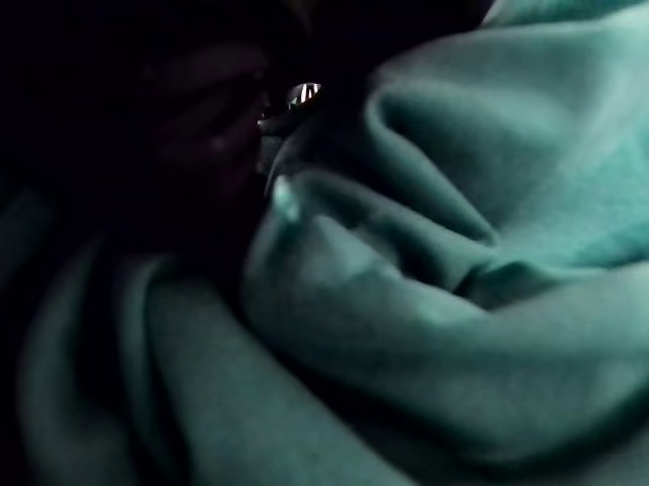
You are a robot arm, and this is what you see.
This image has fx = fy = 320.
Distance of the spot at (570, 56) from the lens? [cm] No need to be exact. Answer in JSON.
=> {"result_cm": 6}
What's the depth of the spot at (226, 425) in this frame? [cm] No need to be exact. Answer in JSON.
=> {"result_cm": 5}
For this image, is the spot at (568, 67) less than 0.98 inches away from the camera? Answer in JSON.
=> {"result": false}
